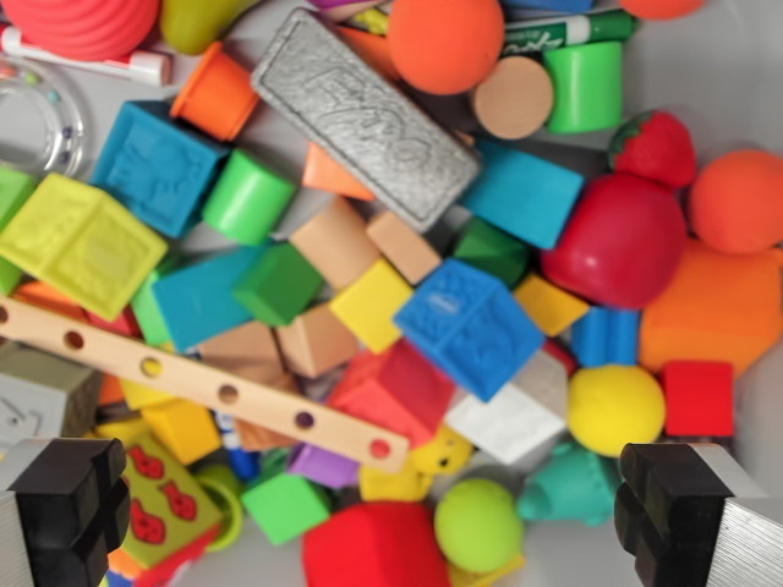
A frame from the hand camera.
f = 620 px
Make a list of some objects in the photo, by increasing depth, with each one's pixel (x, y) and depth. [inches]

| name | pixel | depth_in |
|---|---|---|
| orange ball | [438, 47] | 12.0 |
| yellow-green block | [70, 235] | 12.9 |
| blue block | [463, 318] | 13.0 |
| red toy apple | [622, 245] | 13.4 |
| green cylinder block | [587, 78] | 13.4 |
| blue block | [162, 170] | 13.5 |
| orange plastic cup | [218, 98] | 13.6 |
| blue block | [531, 198] | 13.8 |
| orange ball | [735, 203] | 13.9 |
| green marker | [527, 37] | 13.9 |
| green cylinder block | [248, 198] | 14.1 |
| blue block | [196, 303] | 14.7 |
| yellow-green block | [367, 307] | 14.8 |
| yellow ball | [611, 407] | 15.0 |
| wooden strip with holes | [293, 416] | 15.1 |
| blue block | [604, 335] | 15.3 |
| green cylinder block | [576, 483] | 16.1 |
| lime green ball | [478, 528] | 16.3 |

